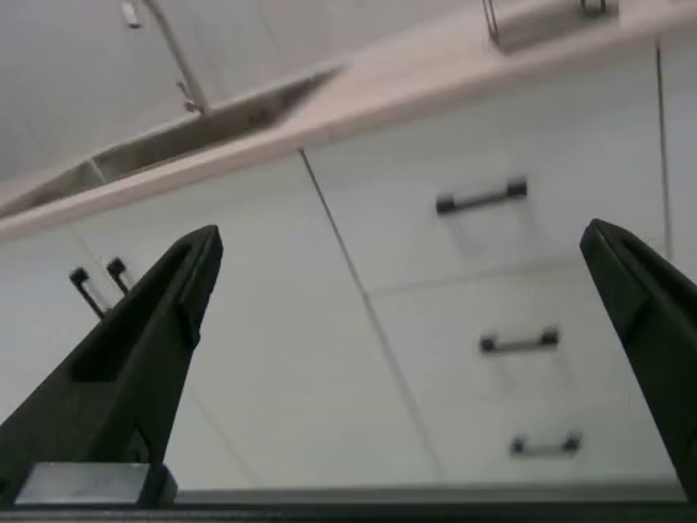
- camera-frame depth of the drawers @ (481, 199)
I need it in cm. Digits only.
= 53.0
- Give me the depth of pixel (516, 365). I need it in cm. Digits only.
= 66.1
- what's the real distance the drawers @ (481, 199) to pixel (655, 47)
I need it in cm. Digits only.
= 21.3
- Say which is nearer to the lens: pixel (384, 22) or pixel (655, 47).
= pixel (655, 47)
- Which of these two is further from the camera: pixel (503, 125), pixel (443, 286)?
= pixel (443, 286)
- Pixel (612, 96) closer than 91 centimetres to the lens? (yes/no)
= Yes.
